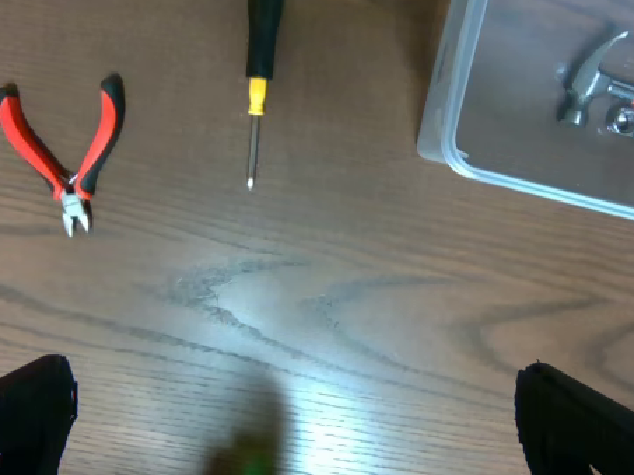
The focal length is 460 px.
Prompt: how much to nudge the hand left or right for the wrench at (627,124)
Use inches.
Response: right: 9.1 inches

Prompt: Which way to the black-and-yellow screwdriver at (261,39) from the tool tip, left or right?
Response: left

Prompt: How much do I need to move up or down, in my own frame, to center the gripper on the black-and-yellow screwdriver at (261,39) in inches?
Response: up: 1.9 inches

